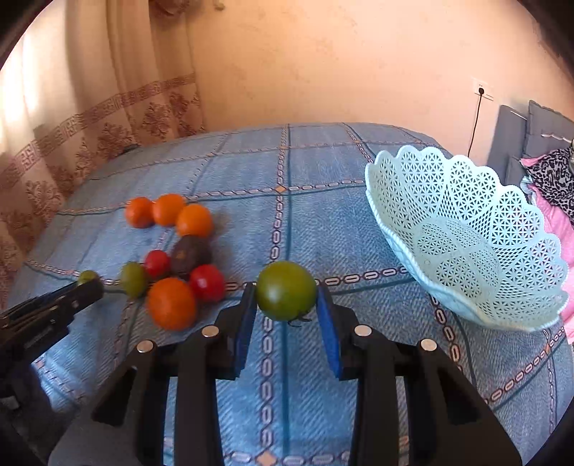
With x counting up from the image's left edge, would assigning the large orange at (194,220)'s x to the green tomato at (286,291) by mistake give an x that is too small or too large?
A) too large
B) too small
B
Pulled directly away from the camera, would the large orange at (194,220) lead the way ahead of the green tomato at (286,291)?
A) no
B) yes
B
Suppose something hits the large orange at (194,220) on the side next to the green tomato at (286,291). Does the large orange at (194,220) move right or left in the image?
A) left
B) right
A
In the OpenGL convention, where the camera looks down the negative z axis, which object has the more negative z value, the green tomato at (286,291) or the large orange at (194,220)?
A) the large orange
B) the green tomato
A
